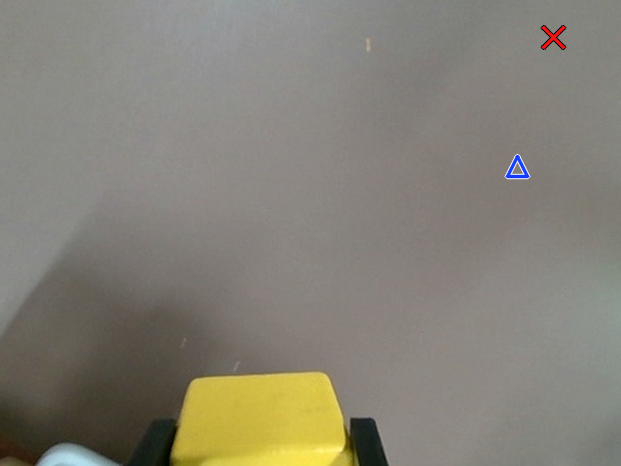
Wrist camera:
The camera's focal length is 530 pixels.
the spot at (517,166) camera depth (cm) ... 52.9
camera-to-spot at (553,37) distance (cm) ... 50.8
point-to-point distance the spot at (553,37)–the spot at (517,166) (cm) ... 12.3
